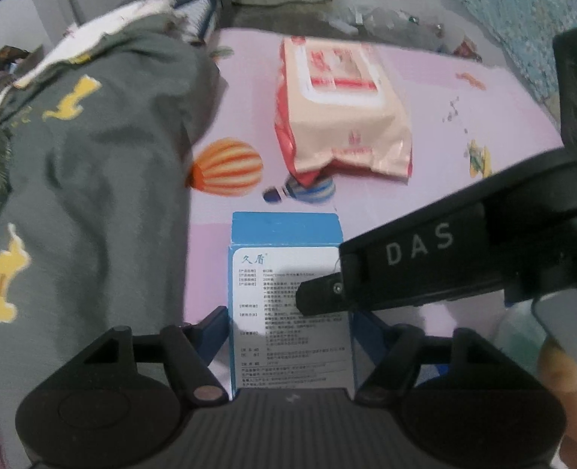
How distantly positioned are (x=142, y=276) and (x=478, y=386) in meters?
0.181

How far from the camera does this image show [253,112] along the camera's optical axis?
26.6cm

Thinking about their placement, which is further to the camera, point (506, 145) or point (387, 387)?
point (506, 145)

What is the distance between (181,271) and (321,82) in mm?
195

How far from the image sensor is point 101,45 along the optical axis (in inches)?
10.16

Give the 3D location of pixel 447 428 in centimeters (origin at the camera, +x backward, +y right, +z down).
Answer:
(-4.0, 3.2, 3.9)

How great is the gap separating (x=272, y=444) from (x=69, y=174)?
20.2cm

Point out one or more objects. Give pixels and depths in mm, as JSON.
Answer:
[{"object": "pink mat", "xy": [458, 162], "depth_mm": 258}, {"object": "blue-and-white printed box", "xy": [289, 290], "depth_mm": 148}]

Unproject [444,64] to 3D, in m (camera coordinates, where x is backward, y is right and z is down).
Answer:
(-0.358, 0.263, -0.292)

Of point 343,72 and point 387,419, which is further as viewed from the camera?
point 343,72

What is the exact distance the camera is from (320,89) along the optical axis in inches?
8.68

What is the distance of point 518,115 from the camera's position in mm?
312

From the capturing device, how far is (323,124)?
0.218 m

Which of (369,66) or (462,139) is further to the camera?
(462,139)

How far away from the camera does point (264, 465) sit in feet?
0.121

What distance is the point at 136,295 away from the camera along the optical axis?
0.509ft

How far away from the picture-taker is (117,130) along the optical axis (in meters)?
0.183

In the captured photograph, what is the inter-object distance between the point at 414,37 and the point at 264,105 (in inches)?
60.84
